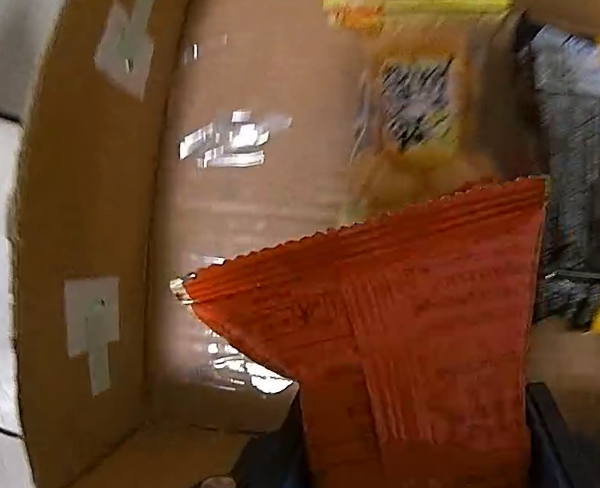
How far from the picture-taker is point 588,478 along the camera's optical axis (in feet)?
0.220

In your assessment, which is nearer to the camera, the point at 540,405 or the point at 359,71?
the point at 540,405

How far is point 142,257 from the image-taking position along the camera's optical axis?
0.234 metres

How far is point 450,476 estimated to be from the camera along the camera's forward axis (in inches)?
3.40

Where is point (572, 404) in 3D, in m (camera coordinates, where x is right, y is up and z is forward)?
(0.141, -0.086, 0.220)

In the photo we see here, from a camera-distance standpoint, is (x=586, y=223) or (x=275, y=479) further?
(x=586, y=223)

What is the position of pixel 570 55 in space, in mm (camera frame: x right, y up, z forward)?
(125, 94, 197)

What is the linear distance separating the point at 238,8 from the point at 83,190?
128mm

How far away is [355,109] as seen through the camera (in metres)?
0.233

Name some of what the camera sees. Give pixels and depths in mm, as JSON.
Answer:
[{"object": "orange snack packet", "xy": [409, 355], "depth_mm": 90}, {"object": "open cardboard box", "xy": [100, 172], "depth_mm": 192}]

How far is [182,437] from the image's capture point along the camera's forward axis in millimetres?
224

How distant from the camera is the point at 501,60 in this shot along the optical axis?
20.8 cm

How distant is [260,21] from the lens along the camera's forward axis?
238 millimetres

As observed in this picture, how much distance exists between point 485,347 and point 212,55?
210 millimetres

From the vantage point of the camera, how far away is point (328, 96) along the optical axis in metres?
0.234

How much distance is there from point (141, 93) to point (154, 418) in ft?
0.526

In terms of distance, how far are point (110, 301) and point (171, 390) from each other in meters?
0.063

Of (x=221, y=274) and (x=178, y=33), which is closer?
(x=221, y=274)
